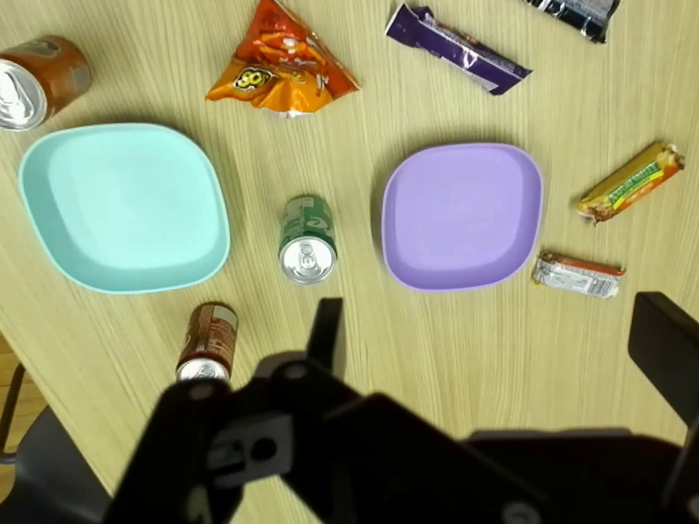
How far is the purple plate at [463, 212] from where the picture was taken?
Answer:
24 in
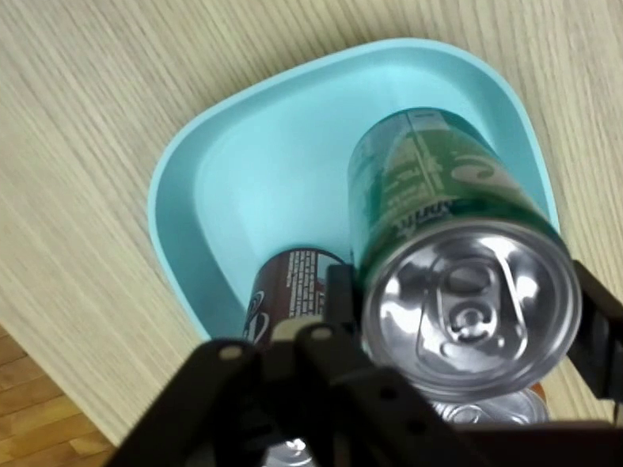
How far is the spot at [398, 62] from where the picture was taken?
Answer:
10 in
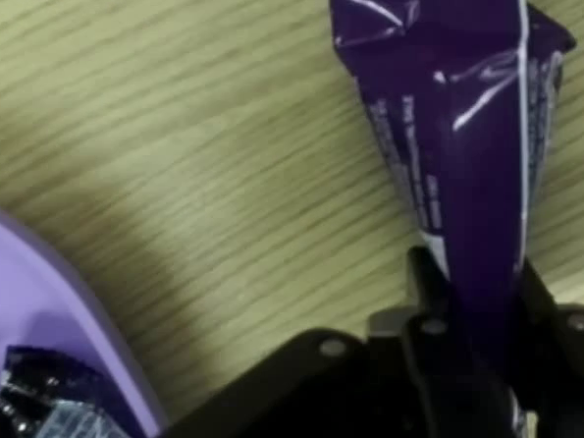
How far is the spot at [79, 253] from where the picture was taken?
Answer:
7 in
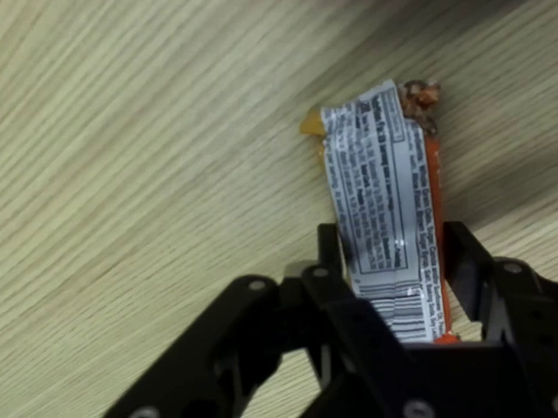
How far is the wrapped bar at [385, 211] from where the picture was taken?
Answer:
6 in
